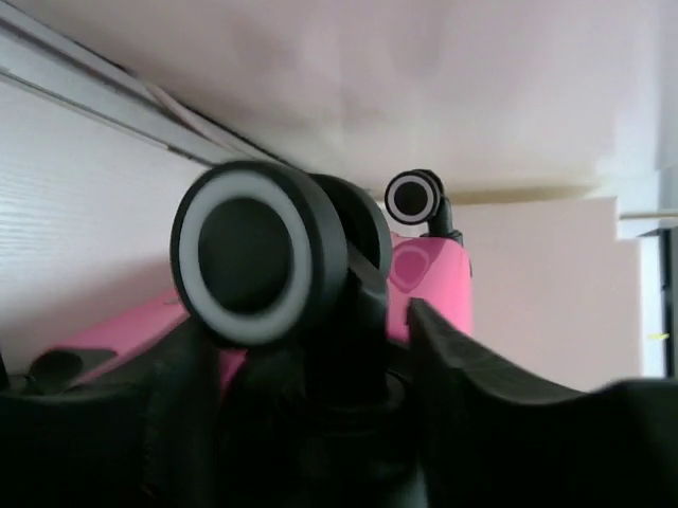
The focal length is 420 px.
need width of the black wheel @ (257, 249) 4.4 centimetres
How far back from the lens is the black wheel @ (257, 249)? 9.7 centimetres
